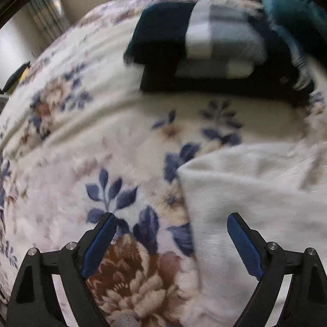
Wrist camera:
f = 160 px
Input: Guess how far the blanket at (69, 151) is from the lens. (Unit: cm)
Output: About 18.4 centimeters
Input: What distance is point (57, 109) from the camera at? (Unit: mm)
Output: About 221 millimeters
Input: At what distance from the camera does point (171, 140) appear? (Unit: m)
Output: About 0.177 meters
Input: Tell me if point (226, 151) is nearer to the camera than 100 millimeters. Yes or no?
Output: No
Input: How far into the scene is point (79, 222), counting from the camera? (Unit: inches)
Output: About 6.0 inches
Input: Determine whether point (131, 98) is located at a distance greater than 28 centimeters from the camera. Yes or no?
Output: No
